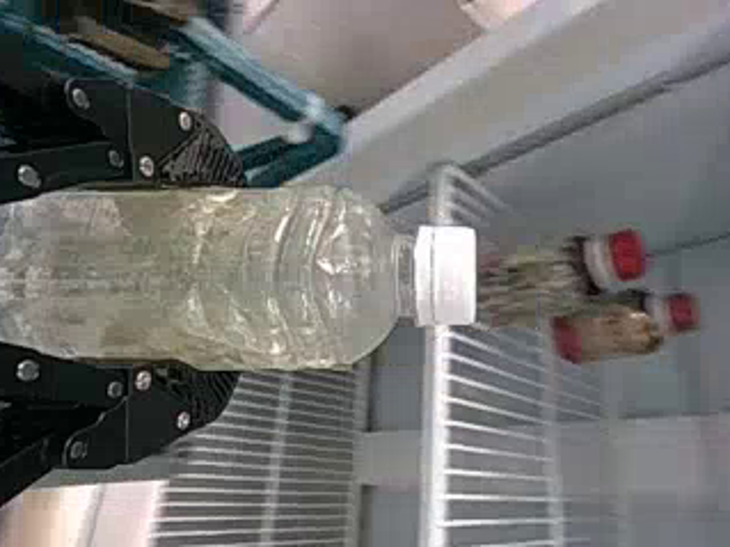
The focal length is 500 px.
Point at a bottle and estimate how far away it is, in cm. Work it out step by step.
Pixel: (220, 278)
Endpoints: (233, 191), (233, 367)
Size in pixels = 367 - 191 = 176 px
Actual size ≈ 5.3 cm
Depth = focal length × actual size / size in pixels = 500 × 5.3 / 176 = 15.1 cm
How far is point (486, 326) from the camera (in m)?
0.444
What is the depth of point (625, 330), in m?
0.465
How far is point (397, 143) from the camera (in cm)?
44.0
